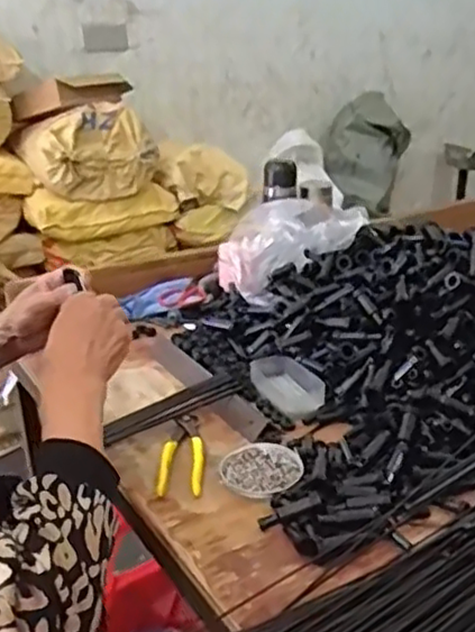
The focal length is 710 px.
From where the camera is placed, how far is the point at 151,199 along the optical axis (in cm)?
228.3

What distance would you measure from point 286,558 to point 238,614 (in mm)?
83

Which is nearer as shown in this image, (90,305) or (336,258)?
(90,305)

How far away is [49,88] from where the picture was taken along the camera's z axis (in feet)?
7.166

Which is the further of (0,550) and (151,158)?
(151,158)

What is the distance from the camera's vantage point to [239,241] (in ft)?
3.694

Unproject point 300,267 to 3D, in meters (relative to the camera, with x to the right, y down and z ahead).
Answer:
(0.102, -0.078, 1.162)

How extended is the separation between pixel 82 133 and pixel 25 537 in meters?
1.736

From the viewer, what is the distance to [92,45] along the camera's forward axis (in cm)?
264.2

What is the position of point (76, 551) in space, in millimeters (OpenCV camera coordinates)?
(-120, 177, 527)

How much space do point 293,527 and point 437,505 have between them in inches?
6.22

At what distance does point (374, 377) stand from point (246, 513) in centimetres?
26.1

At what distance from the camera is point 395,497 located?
28.26 inches

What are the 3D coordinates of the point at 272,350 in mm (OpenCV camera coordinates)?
(50, 51, 1032)

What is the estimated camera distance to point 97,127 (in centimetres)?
213.4

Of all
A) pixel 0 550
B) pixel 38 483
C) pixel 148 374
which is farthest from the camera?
pixel 148 374

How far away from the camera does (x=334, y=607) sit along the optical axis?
571 millimetres

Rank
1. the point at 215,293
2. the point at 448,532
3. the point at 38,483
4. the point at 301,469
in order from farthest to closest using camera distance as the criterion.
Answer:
1. the point at 215,293
2. the point at 301,469
3. the point at 448,532
4. the point at 38,483

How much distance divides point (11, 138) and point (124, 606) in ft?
5.101

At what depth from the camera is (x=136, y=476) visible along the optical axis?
2.602 feet

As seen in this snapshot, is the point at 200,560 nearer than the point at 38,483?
No

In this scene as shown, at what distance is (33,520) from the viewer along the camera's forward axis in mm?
526

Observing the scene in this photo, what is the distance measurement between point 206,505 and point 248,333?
38.4 centimetres
